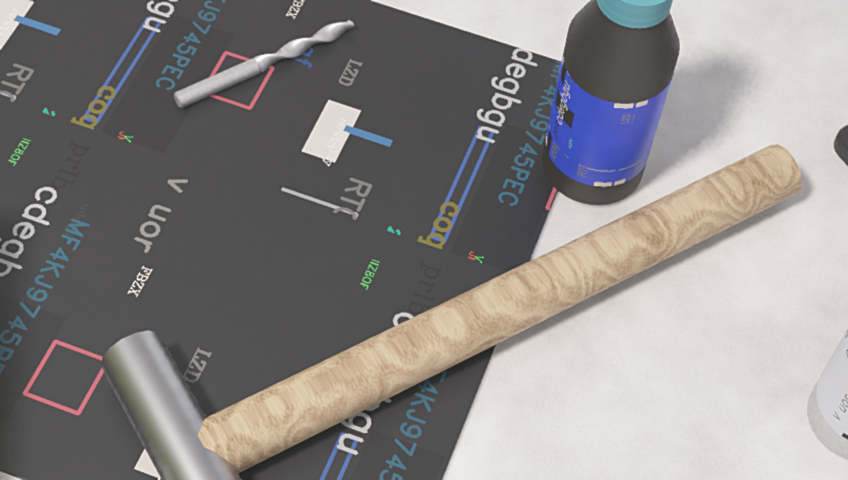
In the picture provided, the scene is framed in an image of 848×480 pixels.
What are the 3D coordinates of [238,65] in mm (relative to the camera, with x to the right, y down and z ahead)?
(-87, -81, 710)

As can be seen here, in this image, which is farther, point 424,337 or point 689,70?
point 689,70

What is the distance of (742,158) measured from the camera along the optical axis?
0.683 meters

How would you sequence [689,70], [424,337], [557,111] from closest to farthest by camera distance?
[424,337], [557,111], [689,70]

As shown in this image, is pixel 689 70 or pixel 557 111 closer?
pixel 557 111

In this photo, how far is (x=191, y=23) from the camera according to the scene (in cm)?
73.3

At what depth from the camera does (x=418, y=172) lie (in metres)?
0.692

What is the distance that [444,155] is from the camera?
0.698m

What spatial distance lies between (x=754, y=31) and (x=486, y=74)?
139mm

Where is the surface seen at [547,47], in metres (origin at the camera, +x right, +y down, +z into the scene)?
(0.060, -0.094, 0.740)

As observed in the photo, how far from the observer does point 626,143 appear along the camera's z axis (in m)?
0.650

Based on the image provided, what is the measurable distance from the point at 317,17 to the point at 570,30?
0.160 metres

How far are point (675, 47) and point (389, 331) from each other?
0.539 ft

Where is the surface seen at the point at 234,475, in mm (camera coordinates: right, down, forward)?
(-73, 90, 583)

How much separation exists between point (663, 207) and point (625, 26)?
0.306 feet

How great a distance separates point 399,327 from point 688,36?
23.4 cm

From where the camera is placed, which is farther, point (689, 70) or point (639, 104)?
point (689, 70)

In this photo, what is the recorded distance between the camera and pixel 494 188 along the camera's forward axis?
2.261 feet

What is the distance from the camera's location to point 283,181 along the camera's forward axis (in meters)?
0.685

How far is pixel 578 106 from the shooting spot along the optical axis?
63.8 cm

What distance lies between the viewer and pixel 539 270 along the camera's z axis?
2.088ft

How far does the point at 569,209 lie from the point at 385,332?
117 millimetres

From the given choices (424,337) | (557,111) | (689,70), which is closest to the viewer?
(424,337)
